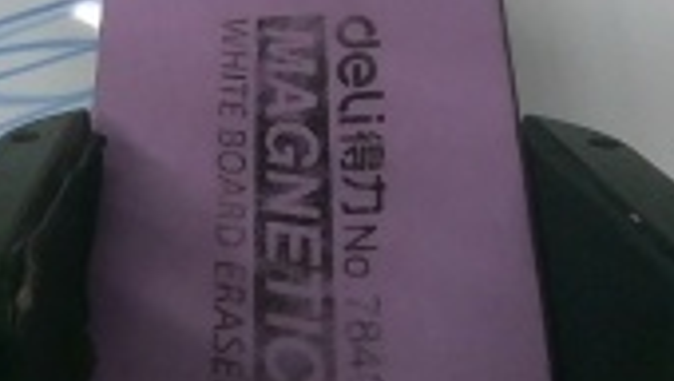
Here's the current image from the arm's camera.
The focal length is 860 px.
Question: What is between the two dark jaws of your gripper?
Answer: A purple block with printed text is between the jaws.

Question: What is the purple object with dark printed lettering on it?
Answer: A magnetic whiteboard eraser

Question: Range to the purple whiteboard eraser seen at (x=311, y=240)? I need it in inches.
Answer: 3.3

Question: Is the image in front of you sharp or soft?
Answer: It is somewhat blurry and grainy, with soft edges on the details.

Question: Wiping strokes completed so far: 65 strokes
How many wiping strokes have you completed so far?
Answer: I have completed 65 wiping strokes so far.

